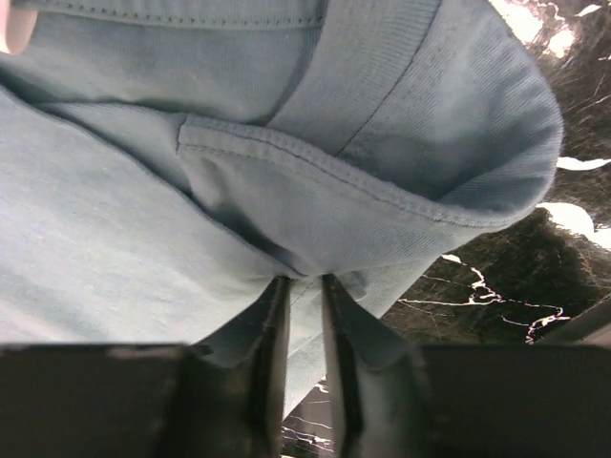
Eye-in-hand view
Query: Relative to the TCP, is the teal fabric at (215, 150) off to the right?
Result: No
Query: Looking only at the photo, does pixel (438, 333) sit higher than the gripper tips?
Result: No
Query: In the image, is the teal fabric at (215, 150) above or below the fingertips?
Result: Above
